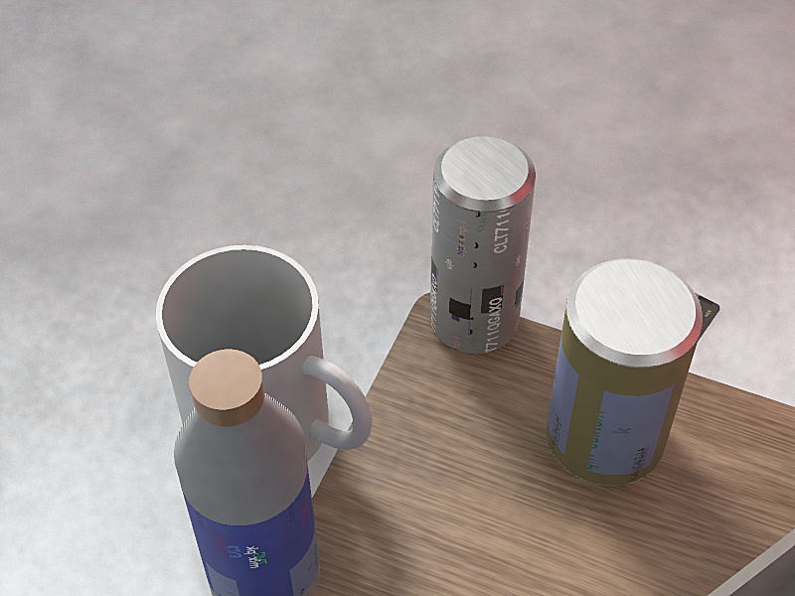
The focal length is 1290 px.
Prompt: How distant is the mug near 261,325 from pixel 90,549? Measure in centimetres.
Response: 15.2 centimetres

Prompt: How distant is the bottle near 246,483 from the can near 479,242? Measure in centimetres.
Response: 19.5 centimetres

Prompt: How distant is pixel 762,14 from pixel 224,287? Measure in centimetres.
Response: 48.2 centimetres

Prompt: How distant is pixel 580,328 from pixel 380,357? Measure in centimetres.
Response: 17.1 centimetres

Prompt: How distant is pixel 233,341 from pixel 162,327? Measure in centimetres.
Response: 9.4 centimetres

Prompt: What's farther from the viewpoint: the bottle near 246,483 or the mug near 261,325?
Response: the mug

